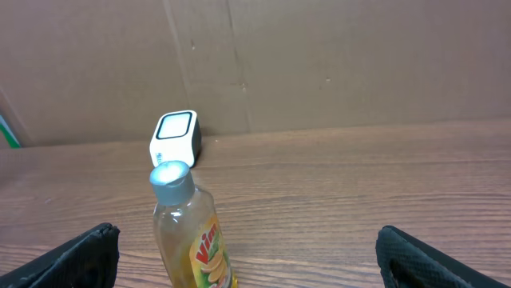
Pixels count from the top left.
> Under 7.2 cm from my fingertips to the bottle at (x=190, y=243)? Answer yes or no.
No
